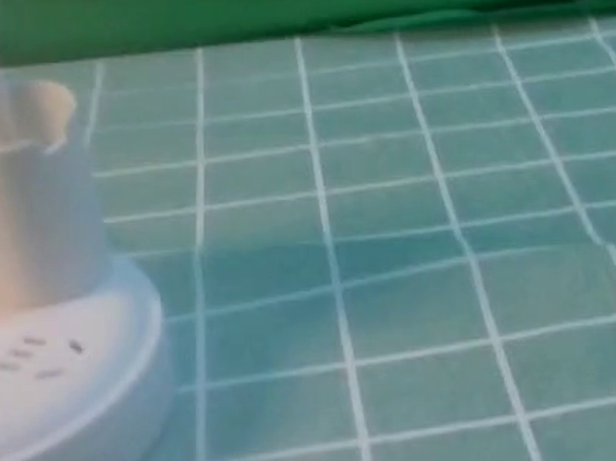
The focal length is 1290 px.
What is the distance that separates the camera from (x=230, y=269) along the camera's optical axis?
1.536 ft

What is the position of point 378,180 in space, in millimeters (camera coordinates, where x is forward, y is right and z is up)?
(514, 28, 20)

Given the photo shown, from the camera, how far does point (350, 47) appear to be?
0.63 m

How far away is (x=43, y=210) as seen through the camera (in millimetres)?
393

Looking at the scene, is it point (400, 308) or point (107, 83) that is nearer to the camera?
point (400, 308)

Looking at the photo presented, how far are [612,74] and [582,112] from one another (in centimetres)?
3.8

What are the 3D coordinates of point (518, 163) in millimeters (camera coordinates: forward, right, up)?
(516, 84, 27)

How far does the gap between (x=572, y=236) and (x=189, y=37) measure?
0.836 ft

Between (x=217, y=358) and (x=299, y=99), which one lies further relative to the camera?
(x=299, y=99)

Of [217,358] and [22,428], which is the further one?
[217,358]

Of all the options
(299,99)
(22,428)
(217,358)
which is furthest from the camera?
(299,99)

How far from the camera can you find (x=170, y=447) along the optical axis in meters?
0.39

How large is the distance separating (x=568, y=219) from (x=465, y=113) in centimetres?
9.8

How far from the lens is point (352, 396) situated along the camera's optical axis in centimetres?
40.0

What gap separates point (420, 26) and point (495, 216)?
0.608 ft

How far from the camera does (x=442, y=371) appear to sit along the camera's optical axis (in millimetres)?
404

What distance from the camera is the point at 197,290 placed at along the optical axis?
46.1 centimetres

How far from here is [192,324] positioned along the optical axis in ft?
1.45

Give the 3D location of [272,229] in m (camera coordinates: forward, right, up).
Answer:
(0.491, -0.013, 0.001)

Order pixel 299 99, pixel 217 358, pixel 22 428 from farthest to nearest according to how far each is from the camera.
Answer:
pixel 299 99 → pixel 217 358 → pixel 22 428

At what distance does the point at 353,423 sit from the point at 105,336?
7.8cm

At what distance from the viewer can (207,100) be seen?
1.951 ft

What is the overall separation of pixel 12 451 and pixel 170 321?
10.0 cm
